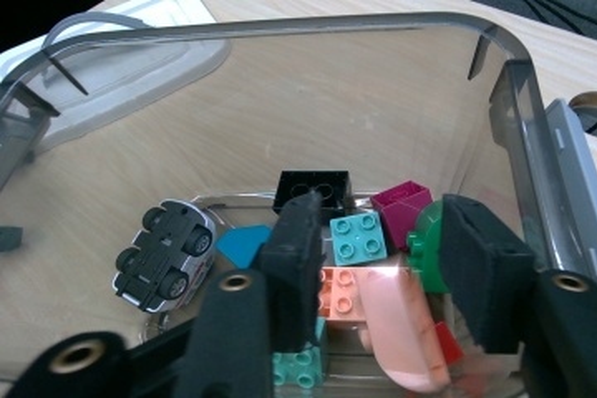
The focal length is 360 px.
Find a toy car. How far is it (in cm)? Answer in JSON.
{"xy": [165, 252], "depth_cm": 21.3}
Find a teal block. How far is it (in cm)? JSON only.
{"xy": [360, 237], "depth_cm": 22.2}
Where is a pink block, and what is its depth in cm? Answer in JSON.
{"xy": [344, 294], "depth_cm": 20.4}
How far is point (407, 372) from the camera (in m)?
0.176
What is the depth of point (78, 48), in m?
0.180
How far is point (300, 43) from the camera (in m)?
0.174
